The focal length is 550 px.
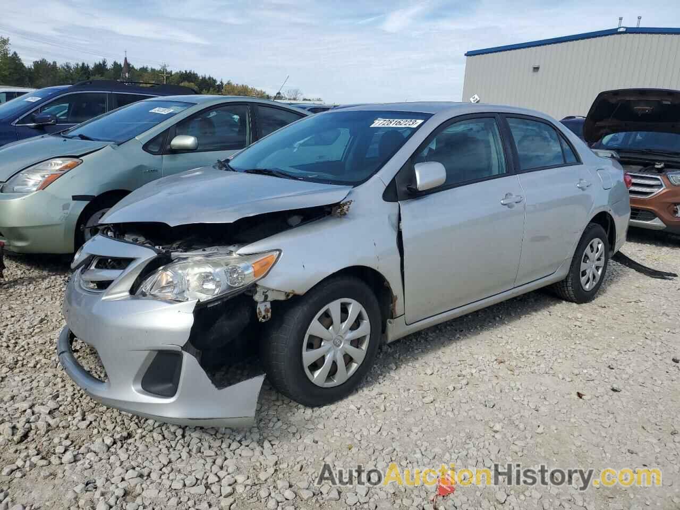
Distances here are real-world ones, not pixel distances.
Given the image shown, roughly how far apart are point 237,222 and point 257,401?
959 mm

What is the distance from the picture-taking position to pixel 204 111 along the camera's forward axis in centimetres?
566

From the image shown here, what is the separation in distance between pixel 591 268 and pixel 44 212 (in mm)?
4710

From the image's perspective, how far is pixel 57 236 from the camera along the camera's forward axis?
4.74 m

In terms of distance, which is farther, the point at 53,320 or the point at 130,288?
the point at 53,320

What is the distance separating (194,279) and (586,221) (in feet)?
11.2

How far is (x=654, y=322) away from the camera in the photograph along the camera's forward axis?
4566mm

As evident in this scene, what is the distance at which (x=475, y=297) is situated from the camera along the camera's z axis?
3.79 m

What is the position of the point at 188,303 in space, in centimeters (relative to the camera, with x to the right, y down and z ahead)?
(-68, 22, 248)

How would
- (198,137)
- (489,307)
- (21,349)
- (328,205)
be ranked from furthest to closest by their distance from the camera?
(198,137) > (489,307) > (21,349) > (328,205)

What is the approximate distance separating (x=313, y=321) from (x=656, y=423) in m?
2.00

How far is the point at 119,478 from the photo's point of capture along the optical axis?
7.98 ft

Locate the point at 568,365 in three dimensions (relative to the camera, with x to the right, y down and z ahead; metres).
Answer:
(1.53, 0.74, 3.72)

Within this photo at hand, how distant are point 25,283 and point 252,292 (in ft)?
10.0

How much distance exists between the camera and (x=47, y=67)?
6919 centimetres

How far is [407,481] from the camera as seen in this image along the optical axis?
2.54 meters

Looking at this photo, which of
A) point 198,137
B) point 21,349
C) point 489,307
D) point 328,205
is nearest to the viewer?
point 328,205

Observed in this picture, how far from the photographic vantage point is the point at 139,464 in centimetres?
255

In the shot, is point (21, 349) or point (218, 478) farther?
point (21, 349)

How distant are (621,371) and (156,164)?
13.9 feet

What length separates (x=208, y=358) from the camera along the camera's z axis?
274cm

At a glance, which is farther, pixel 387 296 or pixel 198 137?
pixel 198 137

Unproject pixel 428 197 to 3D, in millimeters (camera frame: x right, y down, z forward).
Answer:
(542, -348, 3373)
